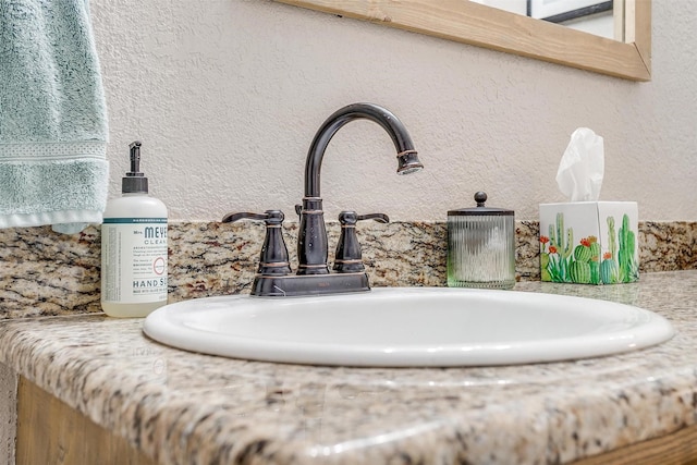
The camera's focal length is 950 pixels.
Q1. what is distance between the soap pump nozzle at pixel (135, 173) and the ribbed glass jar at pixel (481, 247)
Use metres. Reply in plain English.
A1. Just about 0.51 m.

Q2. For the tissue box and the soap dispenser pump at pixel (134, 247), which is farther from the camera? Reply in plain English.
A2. The tissue box is the farther one.

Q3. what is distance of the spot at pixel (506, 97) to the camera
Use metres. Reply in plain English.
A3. The spot at pixel (506, 97) sits about 1.51 m away.

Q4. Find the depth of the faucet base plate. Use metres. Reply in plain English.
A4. Estimated at 1.15 m.

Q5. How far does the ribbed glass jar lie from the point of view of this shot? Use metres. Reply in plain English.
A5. About 1.34 m from the camera.

